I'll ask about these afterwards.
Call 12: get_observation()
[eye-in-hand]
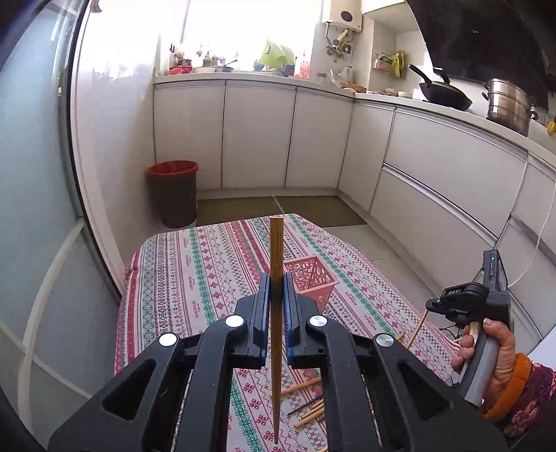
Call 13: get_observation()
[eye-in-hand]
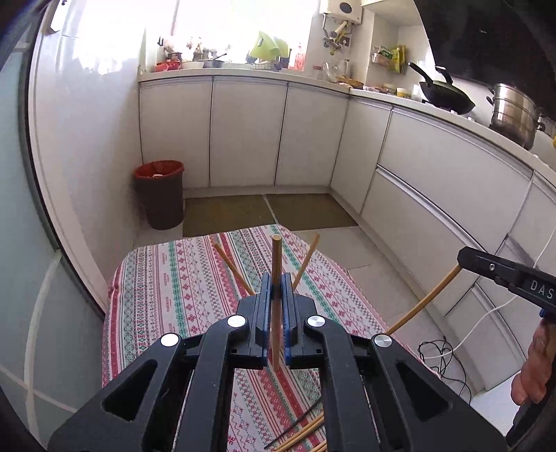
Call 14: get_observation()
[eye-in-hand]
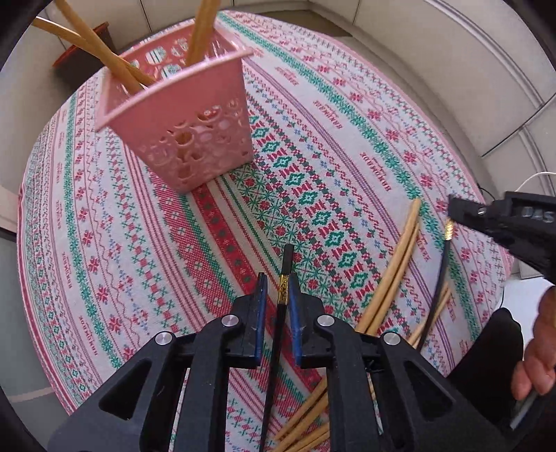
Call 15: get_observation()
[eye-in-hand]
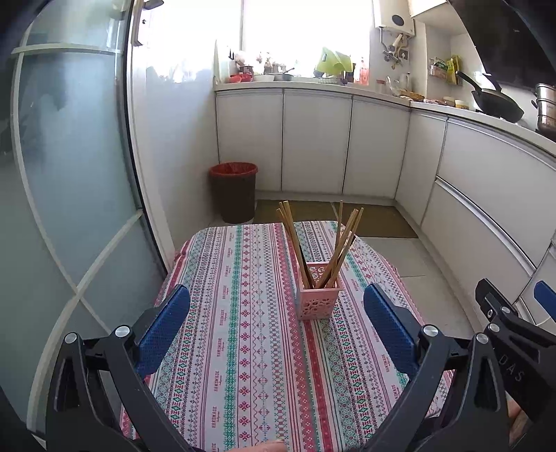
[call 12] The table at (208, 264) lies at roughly 0.475 m from the camera.
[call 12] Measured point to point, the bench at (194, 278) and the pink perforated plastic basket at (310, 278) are 0.246 m apart.
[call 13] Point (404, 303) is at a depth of 0.788 m.
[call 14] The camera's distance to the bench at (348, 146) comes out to 0.173 m.
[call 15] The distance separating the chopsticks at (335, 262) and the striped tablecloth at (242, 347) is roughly 0.236 m.
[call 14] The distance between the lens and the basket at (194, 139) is 0.109 m.
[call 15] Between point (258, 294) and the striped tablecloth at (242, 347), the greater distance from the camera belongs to point (258, 294).
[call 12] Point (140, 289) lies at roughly 0.377 m from the camera.
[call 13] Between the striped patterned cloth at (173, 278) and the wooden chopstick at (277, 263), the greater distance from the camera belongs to the striped patterned cloth.
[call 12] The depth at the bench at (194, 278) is 0.434 m.
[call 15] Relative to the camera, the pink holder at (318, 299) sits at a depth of 0.373 m.
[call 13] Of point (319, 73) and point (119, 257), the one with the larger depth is point (319, 73).
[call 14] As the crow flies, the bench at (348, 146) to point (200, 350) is 0.182 m.
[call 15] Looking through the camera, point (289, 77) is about 1.267 m away.
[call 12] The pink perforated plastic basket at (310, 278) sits 0.398 m from the camera.
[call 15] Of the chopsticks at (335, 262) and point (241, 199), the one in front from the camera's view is the chopsticks at (335, 262).
